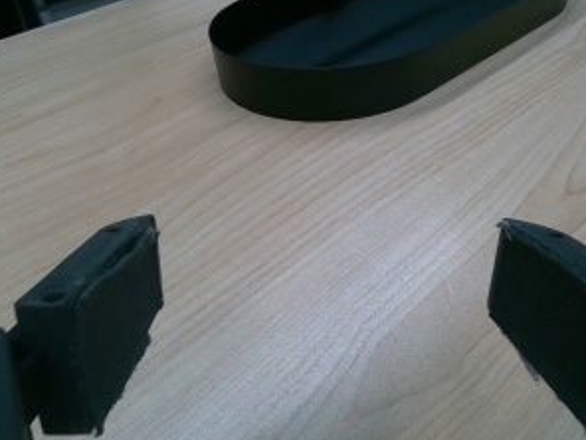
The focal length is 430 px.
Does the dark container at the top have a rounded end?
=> Yes, the end of it curves around smoothly.
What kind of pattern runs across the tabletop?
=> It has a pale wood-grain pattern of fine, streaky lines.
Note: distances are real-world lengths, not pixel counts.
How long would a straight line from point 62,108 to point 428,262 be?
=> about 25.3 cm
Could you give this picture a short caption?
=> Open gripper facing a dark tray
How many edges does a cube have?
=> A cube has twelve edges.
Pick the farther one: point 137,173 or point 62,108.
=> point 62,108
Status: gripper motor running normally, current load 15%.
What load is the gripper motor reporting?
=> 15%
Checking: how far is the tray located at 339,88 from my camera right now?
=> about 22.3 cm
